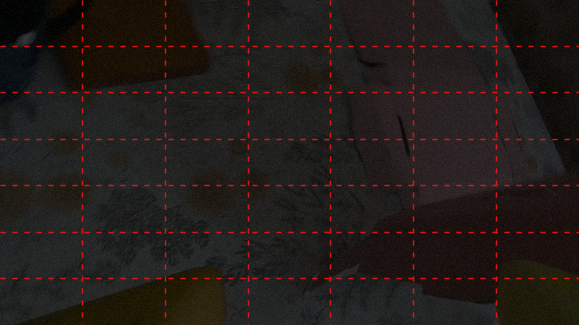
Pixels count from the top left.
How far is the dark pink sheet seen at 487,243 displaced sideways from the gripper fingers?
7.2 cm right

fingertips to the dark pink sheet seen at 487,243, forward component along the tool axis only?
Roughly 12.5 cm

